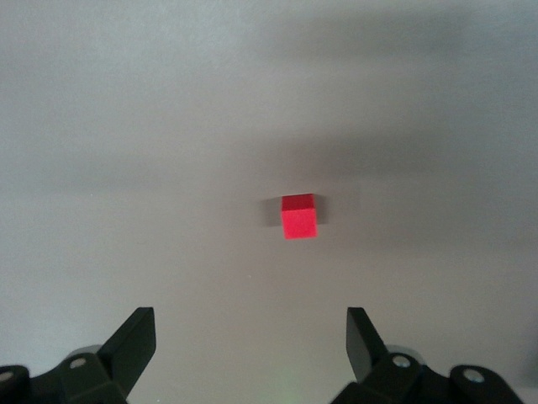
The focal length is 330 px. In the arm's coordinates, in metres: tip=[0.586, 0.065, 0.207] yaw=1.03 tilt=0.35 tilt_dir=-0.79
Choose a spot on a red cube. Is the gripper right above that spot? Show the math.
Red cube: at (298, 210)
Going straight down, the gripper lands at: (278, 182)
Gap right in the picture: about 0.022 m
Gap up in the picture: about -0.019 m
Picture right, in the arm's axes = (cos(yaw), sin(yaw)) = (cos(1.03), sin(1.03)) = (0.515, 0.857)
Picture up, in the arm's axes = (-sin(yaw), cos(yaw)) = (-0.857, 0.515)
Move = gap right * picture right + gap up * picture up = 0.022 * (0.515, 0.857) + (-0.019) * (-0.857, 0.515) = (0.028, 0.009) m
Goal = tip + move = (0.586, 0.065) + (0.028, 0.009) = (0.614, 0.074) m
Length of the move = sqrt(0.028^2 + 0.009^2) = 0.029 m
Lined up (within 0.02 m)? 0.029 >= 0.02, so no
